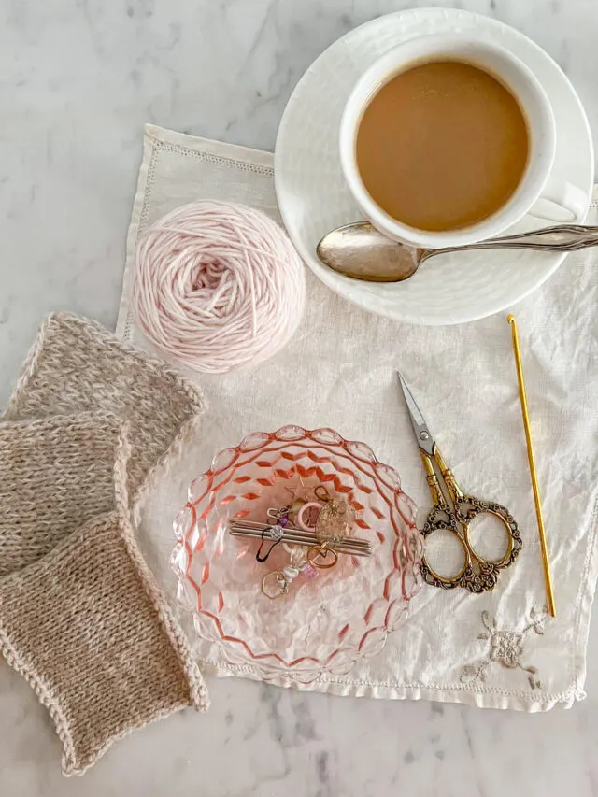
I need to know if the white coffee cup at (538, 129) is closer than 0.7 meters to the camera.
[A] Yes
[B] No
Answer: A
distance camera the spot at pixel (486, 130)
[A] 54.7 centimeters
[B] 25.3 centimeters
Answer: A
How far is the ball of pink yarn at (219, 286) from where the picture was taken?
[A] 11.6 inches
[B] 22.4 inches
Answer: B
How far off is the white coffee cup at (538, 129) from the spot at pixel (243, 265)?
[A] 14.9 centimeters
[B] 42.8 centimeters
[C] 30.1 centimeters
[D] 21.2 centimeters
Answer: A
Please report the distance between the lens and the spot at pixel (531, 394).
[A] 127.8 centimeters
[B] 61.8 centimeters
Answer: B
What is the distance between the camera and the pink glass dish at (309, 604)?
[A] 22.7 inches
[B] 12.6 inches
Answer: A
